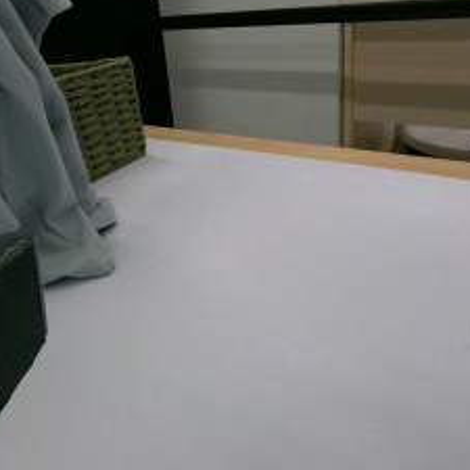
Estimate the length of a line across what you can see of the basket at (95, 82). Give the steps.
Actual span: about 11.9 cm
Opposite edges: (89, 62), (125, 163)
Span in the image = sqrt((125 - 89)^2 + (163 - 62)^2) = 107 px
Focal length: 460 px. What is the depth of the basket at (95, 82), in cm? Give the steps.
Distance from the camera = focal length * actual span / span in the image = 460 * 11.9 / 107 = 51.2 cm
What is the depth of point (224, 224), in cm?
39.6
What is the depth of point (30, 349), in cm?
8.8
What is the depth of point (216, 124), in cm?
185.3
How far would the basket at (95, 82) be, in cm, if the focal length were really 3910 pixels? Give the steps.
Distance from the camera = focal length * actual span / span in the image = 3910 * 11.9 / 107 = 434.9 cm
